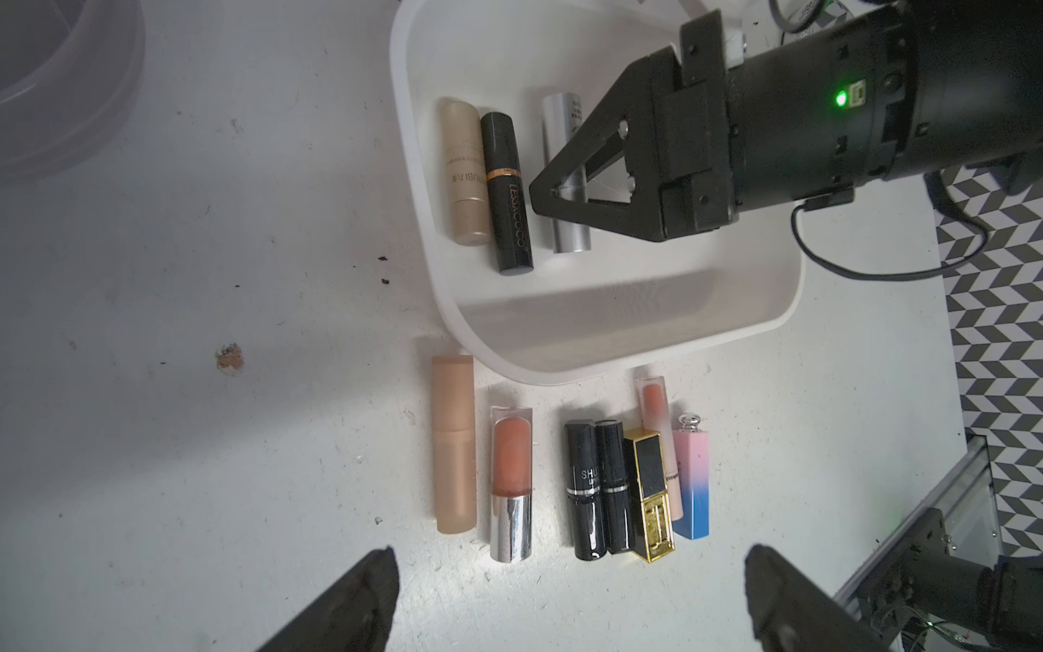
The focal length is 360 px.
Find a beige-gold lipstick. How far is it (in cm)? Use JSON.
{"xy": [463, 175], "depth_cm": 20.4}
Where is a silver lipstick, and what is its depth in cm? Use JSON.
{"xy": [555, 129], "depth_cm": 22.0}
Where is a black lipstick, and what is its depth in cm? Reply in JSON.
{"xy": [506, 192], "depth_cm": 20.7}
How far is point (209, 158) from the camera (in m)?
0.16
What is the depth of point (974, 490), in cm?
53.8
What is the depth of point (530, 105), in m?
0.23
